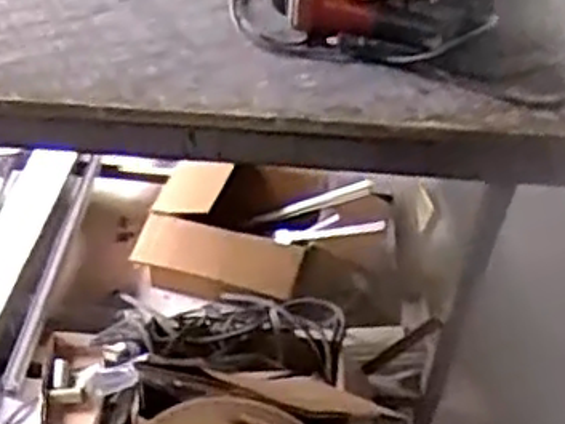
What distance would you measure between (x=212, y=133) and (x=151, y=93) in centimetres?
8.5

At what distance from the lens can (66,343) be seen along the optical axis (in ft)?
5.253

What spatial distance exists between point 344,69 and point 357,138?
0.128m

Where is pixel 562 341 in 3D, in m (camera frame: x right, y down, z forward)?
(0.487, 0.235, 1.783)

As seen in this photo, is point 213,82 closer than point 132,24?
Yes

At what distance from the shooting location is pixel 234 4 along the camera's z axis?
126.8 cm

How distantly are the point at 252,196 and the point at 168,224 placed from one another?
192mm

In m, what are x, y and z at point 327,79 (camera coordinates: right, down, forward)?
(0.050, -0.159, 1.178)

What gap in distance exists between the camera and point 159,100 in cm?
108.1

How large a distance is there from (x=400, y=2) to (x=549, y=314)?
0.864 m

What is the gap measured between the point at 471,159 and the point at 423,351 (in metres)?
0.615

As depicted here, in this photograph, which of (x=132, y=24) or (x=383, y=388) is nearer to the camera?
(x=132, y=24)

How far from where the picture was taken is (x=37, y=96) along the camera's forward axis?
1.107m

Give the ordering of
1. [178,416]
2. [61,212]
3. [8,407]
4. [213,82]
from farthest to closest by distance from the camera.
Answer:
[61,212], [8,407], [178,416], [213,82]

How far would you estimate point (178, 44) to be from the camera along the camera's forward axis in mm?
1242

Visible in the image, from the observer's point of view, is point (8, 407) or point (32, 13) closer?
point (32, 13)

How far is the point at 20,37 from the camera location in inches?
48.29

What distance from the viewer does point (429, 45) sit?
1147 millimetres

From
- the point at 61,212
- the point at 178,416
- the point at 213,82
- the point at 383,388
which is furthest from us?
the point at 61,212

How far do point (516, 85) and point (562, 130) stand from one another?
0.283ft

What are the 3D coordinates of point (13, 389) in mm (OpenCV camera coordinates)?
(-462, 307, 1556)

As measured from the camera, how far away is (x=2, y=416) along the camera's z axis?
1.498 meters

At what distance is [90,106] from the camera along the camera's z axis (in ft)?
3.570
